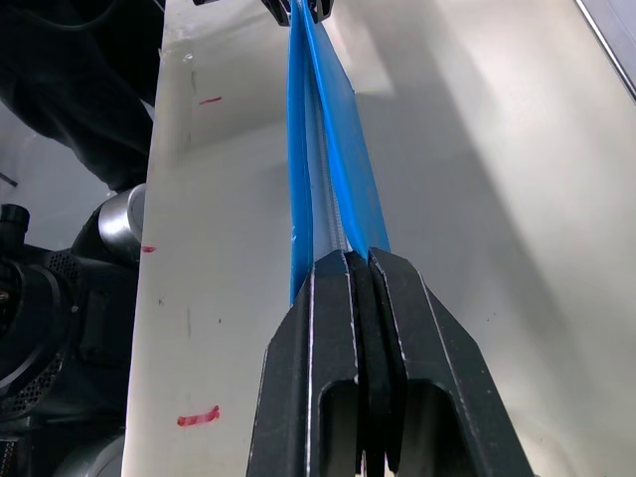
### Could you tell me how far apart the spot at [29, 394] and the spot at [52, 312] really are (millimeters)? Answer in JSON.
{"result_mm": 52}

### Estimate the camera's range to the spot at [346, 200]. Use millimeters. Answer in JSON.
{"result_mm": 99}

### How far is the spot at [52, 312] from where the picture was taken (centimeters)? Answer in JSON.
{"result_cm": 26.8}

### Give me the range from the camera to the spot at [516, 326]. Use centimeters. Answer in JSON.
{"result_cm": 14.7}

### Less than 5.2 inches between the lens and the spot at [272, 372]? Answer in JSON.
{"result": true}

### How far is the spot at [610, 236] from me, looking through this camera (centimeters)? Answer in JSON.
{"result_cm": 15.2}

